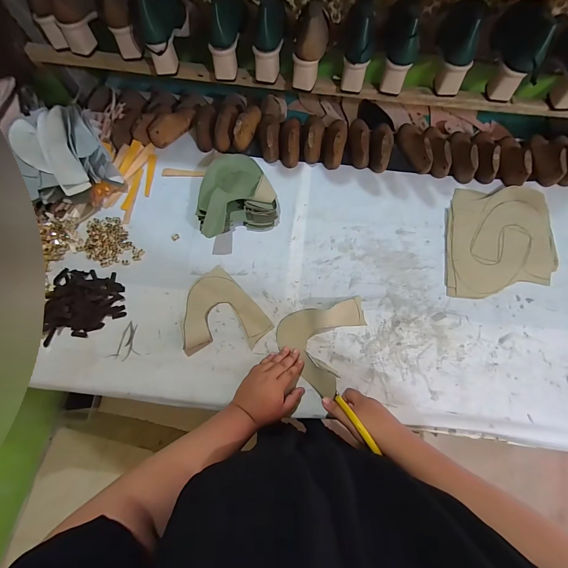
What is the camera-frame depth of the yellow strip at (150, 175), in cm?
72.0
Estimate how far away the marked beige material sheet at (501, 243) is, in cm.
62.9
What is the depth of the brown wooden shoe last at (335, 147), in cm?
70.0
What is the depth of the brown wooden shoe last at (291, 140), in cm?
70.6
